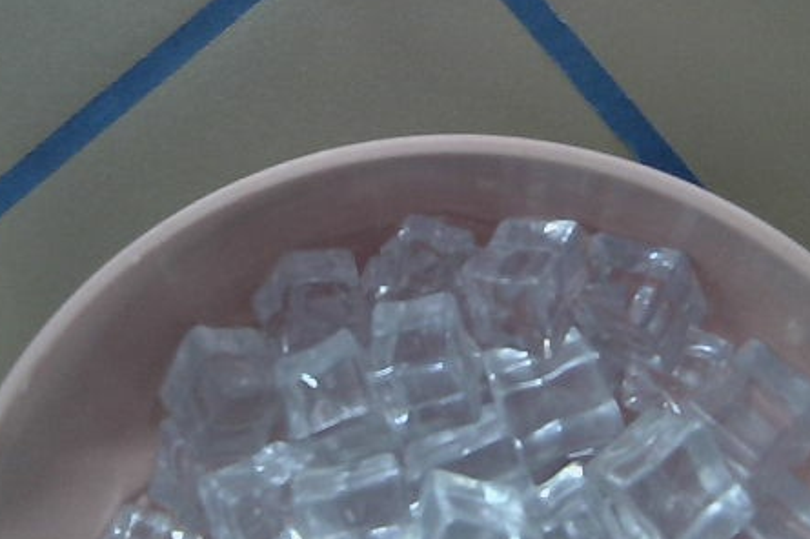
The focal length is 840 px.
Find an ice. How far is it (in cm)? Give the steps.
Pixel: (310, 297)
Opposite edges: (255, 307), (363, 291)
Apparent size = sqrt((363 - 255)^2 + (307 - 291)^2) = 109 px
True size ≈ 2.7 cm
Depth = focal length * true size / apparent size = 840 * 2.7 / 109 = 20.8 cm
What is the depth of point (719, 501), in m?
0.178
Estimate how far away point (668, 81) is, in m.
0.244
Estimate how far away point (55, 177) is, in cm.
26.6
